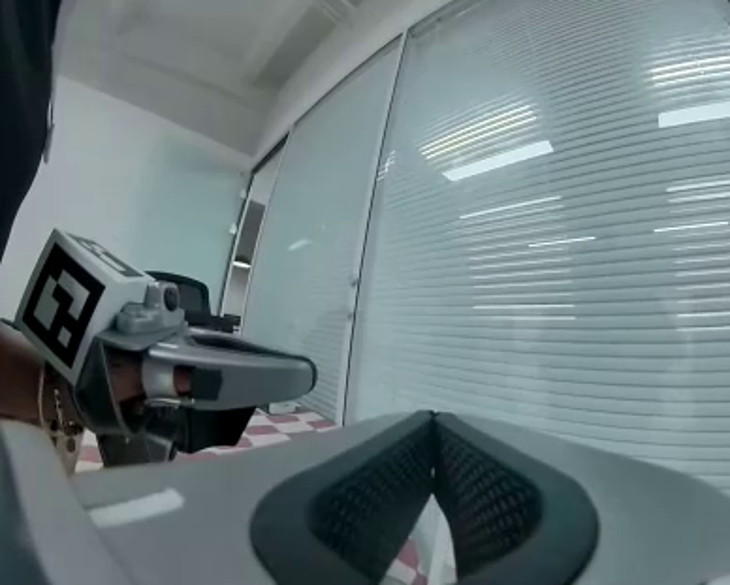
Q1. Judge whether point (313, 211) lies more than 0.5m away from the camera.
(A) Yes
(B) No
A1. A

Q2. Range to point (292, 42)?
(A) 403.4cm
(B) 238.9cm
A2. B

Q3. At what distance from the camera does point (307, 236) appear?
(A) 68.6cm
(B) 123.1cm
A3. B

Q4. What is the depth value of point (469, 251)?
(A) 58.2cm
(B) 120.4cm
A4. A

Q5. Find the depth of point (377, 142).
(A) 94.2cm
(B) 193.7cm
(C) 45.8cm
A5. A

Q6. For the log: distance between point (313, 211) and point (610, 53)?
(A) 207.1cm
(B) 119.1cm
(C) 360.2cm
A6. B

